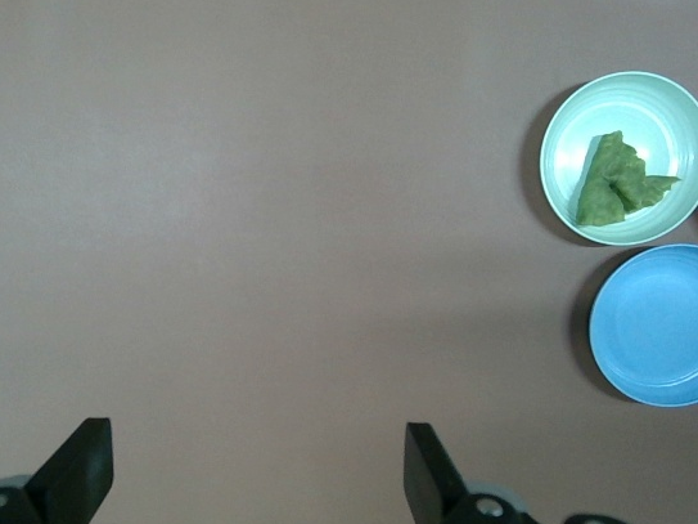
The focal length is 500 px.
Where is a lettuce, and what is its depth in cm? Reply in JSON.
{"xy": [612, 180], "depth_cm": 57.8}
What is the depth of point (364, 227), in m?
0.610
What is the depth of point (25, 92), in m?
0.604
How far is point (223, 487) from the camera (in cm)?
64.4
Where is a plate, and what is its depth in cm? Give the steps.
Position in the image: (576, 130)
Opposite edges: (618, 72), (618, 245)
Span in the image = 245 - 72 = 173 px
Actual span: about 20.0 cm
Distance = focal length * actual span / span in the image = 500 * 20.0 / 173 = 57.8 cm
